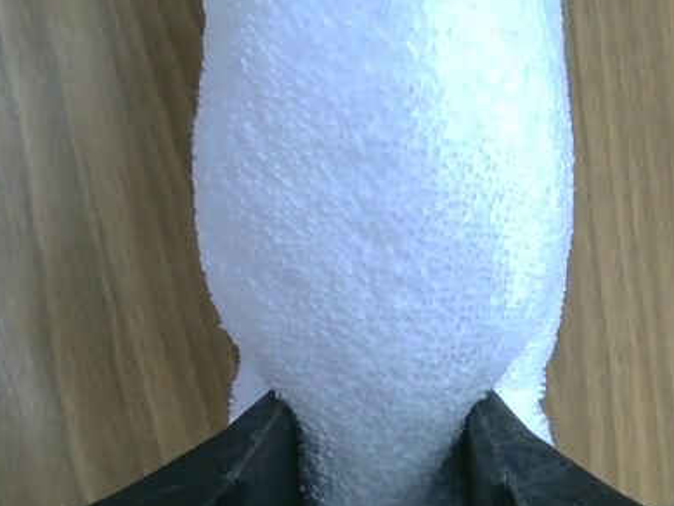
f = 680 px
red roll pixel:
Red roll not found
